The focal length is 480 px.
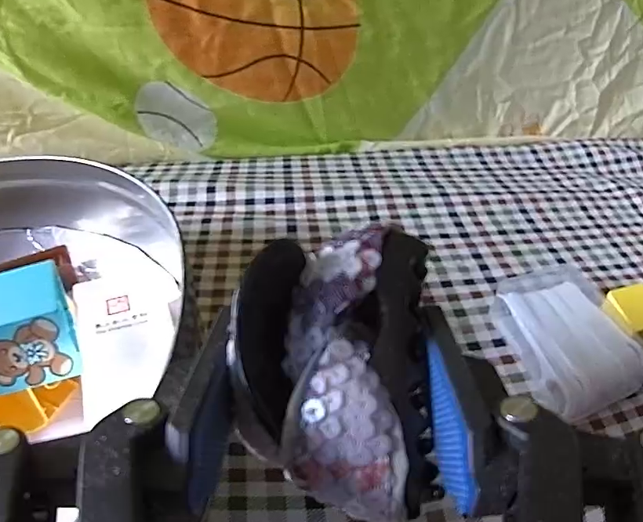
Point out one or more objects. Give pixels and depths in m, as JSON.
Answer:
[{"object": "white card", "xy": [125, 330], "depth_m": 0.181}, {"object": "sequin-covered pouch", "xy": [344, 400], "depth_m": 0.093}, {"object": "orange block", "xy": [25, 403], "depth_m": 0.159}, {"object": "blue bear block", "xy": [19, 330], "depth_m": 0.135}, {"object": "yellow cube", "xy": [637, 309], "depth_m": 0.204}]

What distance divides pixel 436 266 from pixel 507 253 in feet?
0.171

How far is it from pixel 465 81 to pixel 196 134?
0.758 ft

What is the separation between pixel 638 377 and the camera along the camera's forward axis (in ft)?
0.599

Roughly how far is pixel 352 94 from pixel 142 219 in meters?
0.208

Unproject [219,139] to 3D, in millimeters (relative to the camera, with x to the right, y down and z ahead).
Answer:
(-85, -99, 378)

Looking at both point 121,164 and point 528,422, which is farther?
point 121,164

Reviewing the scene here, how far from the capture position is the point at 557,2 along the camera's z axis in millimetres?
331

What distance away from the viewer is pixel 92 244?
0.848 ft

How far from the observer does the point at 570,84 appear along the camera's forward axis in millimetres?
385

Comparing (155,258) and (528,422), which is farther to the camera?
(155,258)

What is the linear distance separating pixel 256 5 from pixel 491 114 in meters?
0.232

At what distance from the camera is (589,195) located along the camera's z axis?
13.68 inches

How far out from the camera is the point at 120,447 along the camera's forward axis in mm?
69

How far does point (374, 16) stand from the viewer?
319 millimetres

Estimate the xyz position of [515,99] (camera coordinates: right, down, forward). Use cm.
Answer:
(17.8, -14.4, 39.3)

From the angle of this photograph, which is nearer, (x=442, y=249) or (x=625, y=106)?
(x=442, y=249)

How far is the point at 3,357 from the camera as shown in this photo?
136mm
